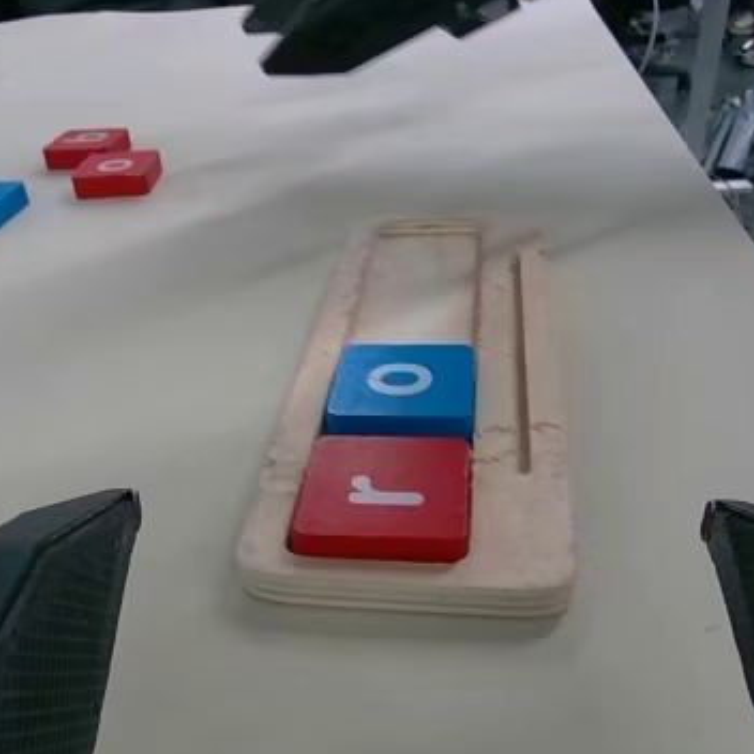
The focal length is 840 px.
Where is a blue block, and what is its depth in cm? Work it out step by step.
Pixel: (393, 390)
Opposite edges: (330, 391), (474, 391)
Size in the image = 474 − 330 = 144 px
Actual size ≈ 3.0 cm
Distance = focal length × actual size ÷ size in the image = 840 × 3.0 ÷ 144 = 17.5 cm
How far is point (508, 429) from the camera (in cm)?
16.7
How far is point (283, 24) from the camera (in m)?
0.30
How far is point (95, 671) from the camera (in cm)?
8.6
